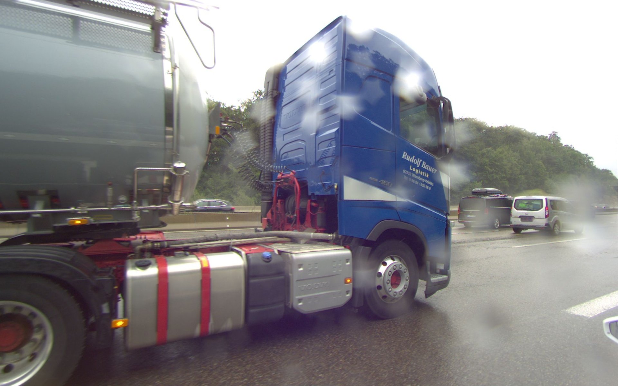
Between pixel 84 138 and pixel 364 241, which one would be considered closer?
pixel 84 138

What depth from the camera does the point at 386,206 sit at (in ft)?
12.9

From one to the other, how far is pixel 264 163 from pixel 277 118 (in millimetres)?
686

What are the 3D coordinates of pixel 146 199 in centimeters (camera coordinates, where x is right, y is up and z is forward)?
(-148, -3, 285)

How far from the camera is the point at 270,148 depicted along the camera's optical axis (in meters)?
4.63

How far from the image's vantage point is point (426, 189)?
434 cm

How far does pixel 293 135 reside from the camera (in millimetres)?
4073

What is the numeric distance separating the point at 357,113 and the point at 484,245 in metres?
8.61

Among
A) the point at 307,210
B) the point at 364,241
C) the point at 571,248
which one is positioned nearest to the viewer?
the point at 364,241

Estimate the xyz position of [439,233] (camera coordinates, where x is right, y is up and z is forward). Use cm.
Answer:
(179, -51, 444)

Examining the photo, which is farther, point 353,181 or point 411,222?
point 411,222

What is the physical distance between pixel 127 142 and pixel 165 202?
62cm

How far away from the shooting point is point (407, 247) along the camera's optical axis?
4182mm

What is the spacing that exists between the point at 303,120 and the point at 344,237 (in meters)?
1.47

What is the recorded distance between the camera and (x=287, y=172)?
14.1 ft

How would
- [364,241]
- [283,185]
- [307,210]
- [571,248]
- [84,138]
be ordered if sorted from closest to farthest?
[84,138] → [364,241] → [307,210] → [283,185] → [571,248]

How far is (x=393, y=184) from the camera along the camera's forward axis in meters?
4.02

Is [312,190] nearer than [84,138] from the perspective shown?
No

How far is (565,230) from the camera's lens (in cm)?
1560

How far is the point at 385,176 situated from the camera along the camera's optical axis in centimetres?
393

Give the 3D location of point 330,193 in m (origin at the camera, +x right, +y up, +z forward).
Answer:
(0.22, 0.02, 3.51)

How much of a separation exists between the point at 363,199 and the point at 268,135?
1812mm

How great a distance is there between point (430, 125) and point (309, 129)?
1.92 meters
